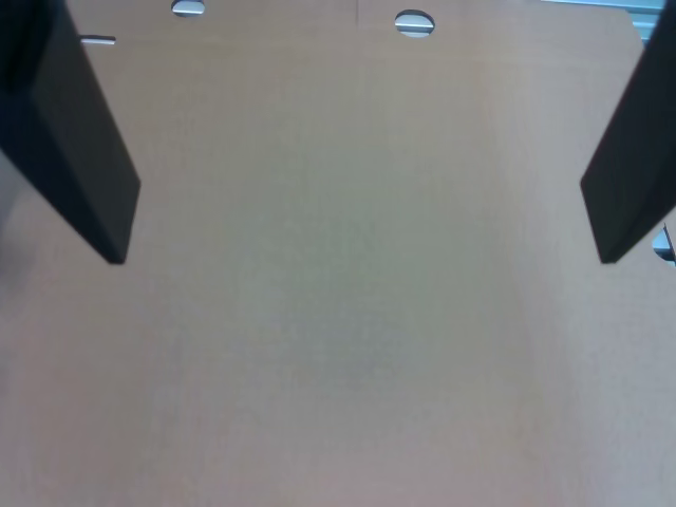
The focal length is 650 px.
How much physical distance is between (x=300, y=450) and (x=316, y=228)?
0.436 feet

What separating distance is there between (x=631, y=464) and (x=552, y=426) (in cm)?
4.1

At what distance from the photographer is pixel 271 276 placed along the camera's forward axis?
0.372 metres

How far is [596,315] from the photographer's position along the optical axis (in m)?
0.376

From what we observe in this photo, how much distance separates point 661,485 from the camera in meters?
0.326

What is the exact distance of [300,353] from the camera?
1.141 feet

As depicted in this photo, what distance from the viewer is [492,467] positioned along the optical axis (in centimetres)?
32.4

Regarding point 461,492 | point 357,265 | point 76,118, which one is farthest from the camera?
point 357,265

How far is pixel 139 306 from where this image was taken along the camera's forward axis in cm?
35.5

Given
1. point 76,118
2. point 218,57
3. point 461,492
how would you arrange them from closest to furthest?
point 76,118
point 461,492
point 218,57

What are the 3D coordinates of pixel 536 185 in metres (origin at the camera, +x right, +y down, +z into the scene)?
(0.127, -0.044, 0.426)

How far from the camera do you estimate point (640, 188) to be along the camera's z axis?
101 millimetres

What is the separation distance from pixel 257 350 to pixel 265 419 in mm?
38

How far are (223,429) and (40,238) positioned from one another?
0.510ft

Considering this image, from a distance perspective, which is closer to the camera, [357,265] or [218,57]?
[357,265]

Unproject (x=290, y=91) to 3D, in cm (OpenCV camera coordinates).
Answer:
(-3.5, -11.2, 45.4)

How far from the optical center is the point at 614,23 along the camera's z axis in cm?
52.5

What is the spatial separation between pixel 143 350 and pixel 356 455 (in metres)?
0.123

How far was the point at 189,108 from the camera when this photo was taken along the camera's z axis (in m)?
0.437

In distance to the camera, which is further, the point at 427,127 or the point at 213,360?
the point at 427,127

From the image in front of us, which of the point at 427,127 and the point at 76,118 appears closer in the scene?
the point at 76,118

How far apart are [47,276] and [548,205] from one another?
0.990 feet

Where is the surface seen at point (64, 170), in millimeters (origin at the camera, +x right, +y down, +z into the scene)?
(-39, -12, 94)
